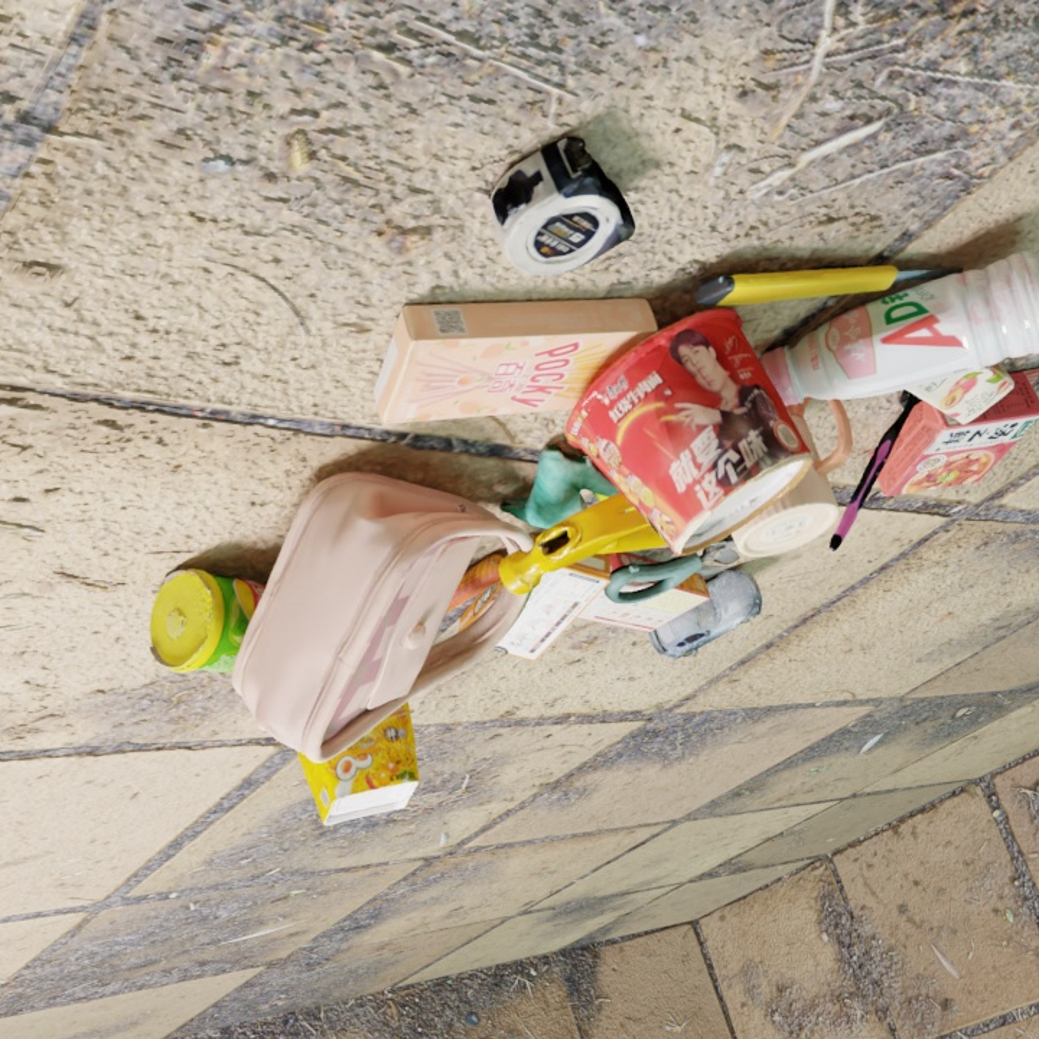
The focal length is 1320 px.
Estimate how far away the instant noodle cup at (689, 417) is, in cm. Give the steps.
Opposite edges: (574, 447), (751, 344)
Real size: about 13.0 cm
Size in the image = sqrt((751 - 574)^2 + (447 - 344)^2) = 205 px
Depth = focal length * real size / size in the image = 1320 * 13.0 / 205 = 83.7 cm
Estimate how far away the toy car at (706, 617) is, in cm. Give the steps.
Opposite edges: (652, 644), (757, 583)
Real size: about 11.8 cm
Size in the image = sqrt((757 - 652)^2 + (644 - 583)^2) = 121 px
Depth = focal length * real size / size in the image = 1320 * 11.8 / 121 = 128.7 cm
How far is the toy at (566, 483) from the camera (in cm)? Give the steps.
Opposite edges: (584, 458), (532, 527)
Real size: about 6.3 cm
Size in the image = sqrt((584 - 532)^2 + (527 - 458)^2) = 86 px
Depth = focal length * real size / size in the image = 1320 * 6.3 / 86 = 96.7 cm
